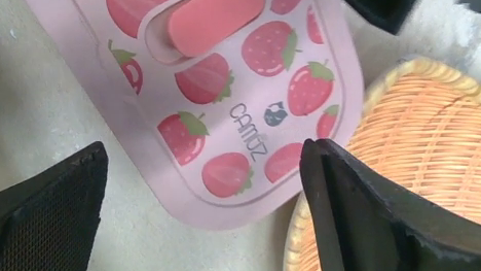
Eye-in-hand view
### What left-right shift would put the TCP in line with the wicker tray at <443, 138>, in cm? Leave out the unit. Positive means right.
+14.3

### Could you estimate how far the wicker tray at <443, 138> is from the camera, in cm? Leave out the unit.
28.8

